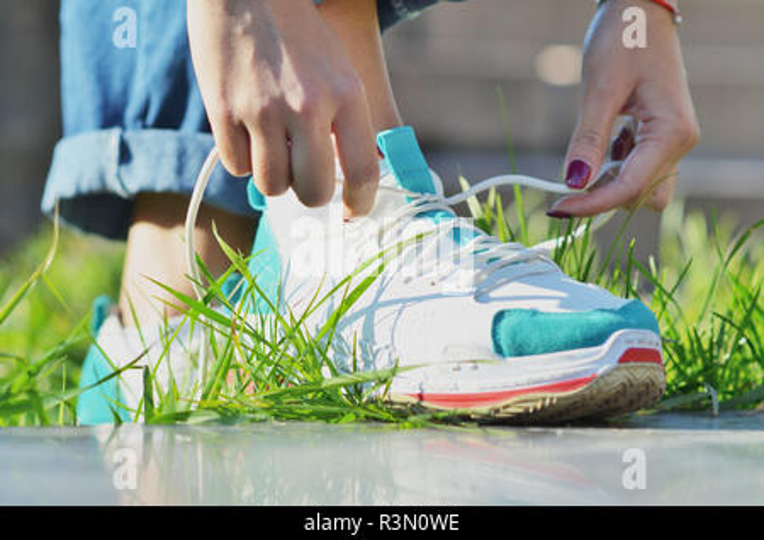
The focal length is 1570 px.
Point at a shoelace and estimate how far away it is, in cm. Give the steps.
Location: (416, 206)
Endpoints: (185, 240), (613, 213)
Span in the image = √((613 - 185)² + (240 - 213)²) = 429 px
Real span ≈ 21.2 cm
Depth = focal length × real span / span in the image = 1570 × 21.2 / 429 = 77.6 cm
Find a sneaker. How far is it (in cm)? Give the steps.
Location: (457, 304)
Endpoints: (202, 175), (661, 393)
Span in the image = √((661 - 202)² + (393 - 175)²) = 508 px
Real span ≈ 24.4 cm
Depth = focal length × real span / span in the image = 1570 × 24.4 / 508 = 75.4 cm
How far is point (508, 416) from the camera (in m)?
0.73
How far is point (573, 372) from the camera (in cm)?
71.2
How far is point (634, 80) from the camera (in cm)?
85.7
